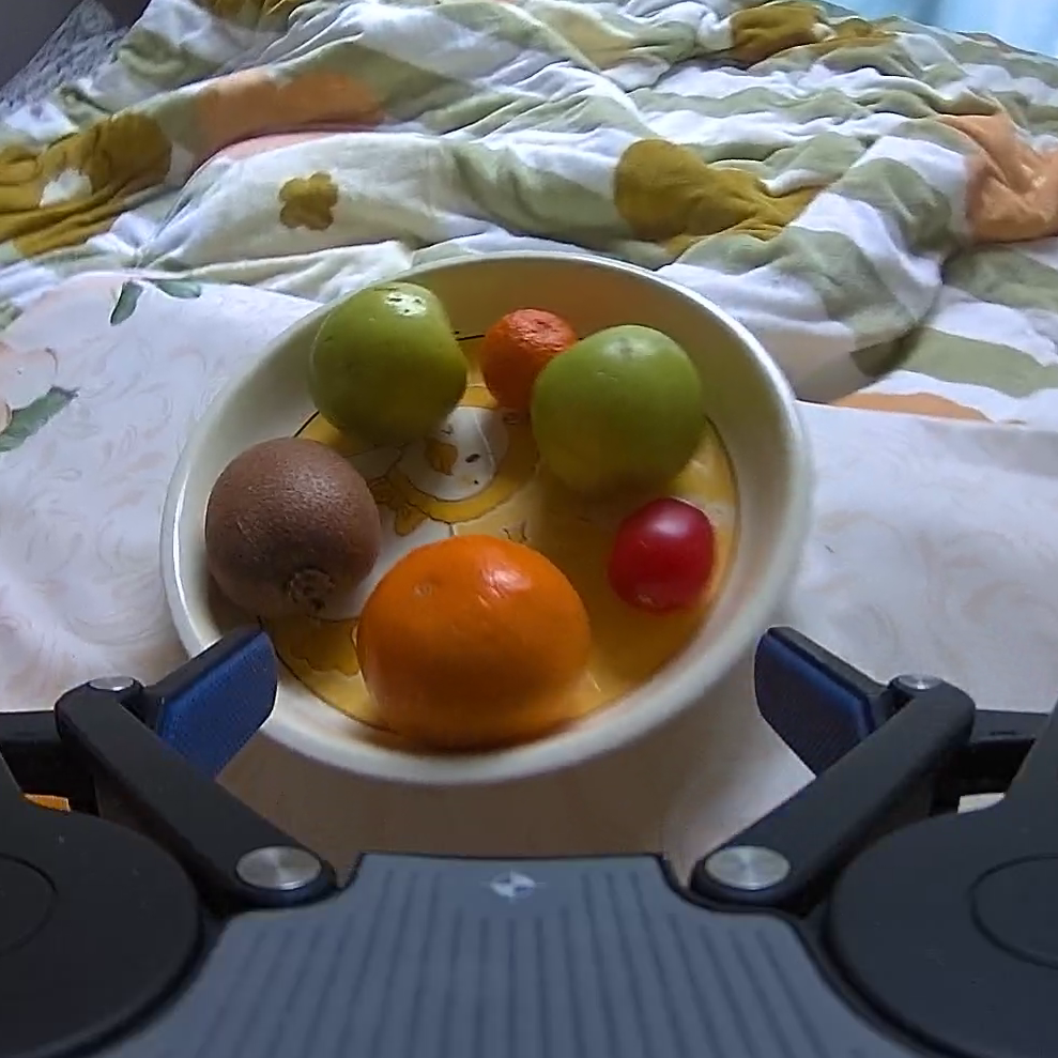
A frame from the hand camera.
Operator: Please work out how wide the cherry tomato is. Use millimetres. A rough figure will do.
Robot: That'd be about 27 millimeters.
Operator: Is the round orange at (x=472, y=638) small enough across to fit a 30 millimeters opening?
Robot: no
